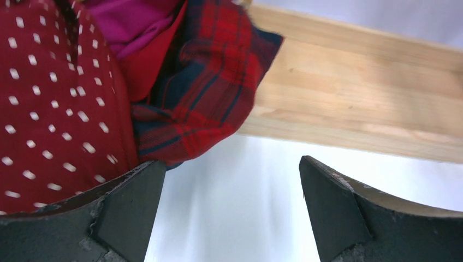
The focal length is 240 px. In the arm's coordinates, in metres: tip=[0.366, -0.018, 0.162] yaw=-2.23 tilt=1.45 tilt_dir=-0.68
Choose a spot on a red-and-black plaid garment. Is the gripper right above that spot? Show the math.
Red-and-black plaid garment: at (208, 93)
Where the gripper would land: (210, 215)
Error right in the image: about -0.018 m
Error up in the image: about 0.056 m
Image right, in the arm's axes = (cos(yaw), sin(yaw)) = (cos(-2.23), sin(-2.23)) = (-0.612, -0.790)
Image up, in the arm's axes = (-sin(yaw), cos(yaw)) = (0.790, -0.612)
Move = error right * image right + error up * image up = -0.018 * (-0.612, -0.790) + 0.056 * (0.790, -0.612) = (0.055, -0.020) m
Target = tip + move = (0.366, -0.018) + (0.055, -0.020) = (0.421, -0.038) m
Distance to move = sqrt(0.055^2 + (-0.020)^2) = 0.059 m
Lined up (within 0.02 m)? 0.059 >= 0.02, so no
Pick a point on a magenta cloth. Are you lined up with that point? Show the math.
Magenta cloth: at (136, 22)
Where the gripper would land: (210, 215)
Error right in the image: about -0.089 m
Error up in the image: about 0.139 m
Image right, in the arm's axes = (cos(yaw), sin(yaw)) = (cos(-2.23), sin(-2.23)) = (-0.612, -0.790)
Image up, in the arm's axes = (-sin(yaw), cos(yaw)) = (0.790, -0.612)
Move = error right * image right + error up * image up = -0.089 * (-0.612, -0.790) + 0.139 * (0.790, -0.612) = (0.164, -0.015) m
Target = tip + move = (0.366, -0.018) + (0.164, -0.015) = (0.530, -0.033) m
Distance to move = sqrt(0.164^2 + (-0.015)^2) = 0.165 m
Lined up (within 0.02 m)? 0.165 >= 0.02, so no
